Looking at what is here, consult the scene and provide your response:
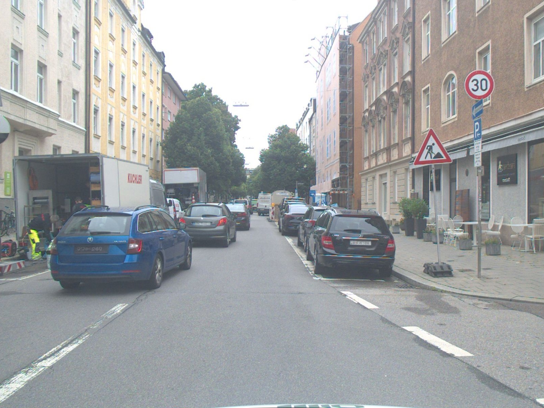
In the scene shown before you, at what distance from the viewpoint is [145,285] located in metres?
9.65

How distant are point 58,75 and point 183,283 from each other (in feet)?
73.6

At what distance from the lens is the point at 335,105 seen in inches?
1937

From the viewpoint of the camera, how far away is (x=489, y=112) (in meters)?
19.2

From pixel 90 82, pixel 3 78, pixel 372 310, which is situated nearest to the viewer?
pixel 372 310

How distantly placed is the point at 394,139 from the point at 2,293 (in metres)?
27.0

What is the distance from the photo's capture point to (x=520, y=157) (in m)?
16.9

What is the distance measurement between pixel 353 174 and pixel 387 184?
10.4 metres

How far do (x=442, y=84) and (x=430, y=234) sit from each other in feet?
24.0

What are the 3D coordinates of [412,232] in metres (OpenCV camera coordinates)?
(6.24, 1.21, 24.13)

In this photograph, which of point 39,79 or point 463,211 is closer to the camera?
point 463,211

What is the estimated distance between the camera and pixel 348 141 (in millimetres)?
46767

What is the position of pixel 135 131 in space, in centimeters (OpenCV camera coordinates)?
(-1232, -626, 4999)

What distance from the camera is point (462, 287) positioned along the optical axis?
35.5 ft

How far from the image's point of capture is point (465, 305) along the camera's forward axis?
28.1 ft

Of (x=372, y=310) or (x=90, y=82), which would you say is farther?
(x=90, y=82)

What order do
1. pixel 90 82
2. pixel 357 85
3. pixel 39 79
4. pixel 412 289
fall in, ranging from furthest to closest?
1. pixel 357 85
2. pixel 90 82
3. pixel 39 79
4. pixel 412 289

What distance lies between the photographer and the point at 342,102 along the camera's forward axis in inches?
2042

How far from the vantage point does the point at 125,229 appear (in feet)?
30.0

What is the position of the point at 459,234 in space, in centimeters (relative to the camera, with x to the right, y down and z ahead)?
(619, 95, 1791)

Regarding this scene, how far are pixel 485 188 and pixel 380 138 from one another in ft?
58.3

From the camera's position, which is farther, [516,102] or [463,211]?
[463,211]

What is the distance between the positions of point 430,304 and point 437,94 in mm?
18196
